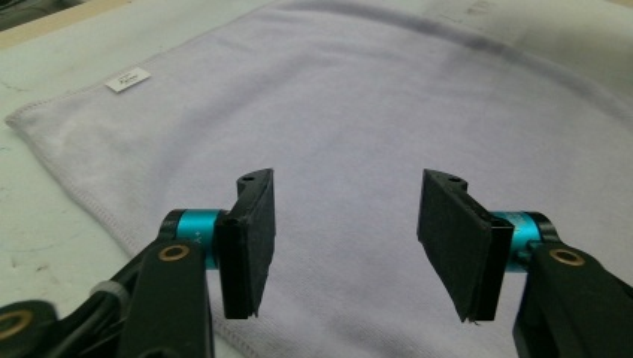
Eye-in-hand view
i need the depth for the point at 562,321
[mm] about 55 mm
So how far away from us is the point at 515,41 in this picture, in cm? about 33.1 cm
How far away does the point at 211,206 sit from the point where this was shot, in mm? about 189 mm
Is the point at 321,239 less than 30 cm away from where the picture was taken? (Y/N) Y
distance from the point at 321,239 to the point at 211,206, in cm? about 6.7 cm
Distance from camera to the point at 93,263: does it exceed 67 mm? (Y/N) Y
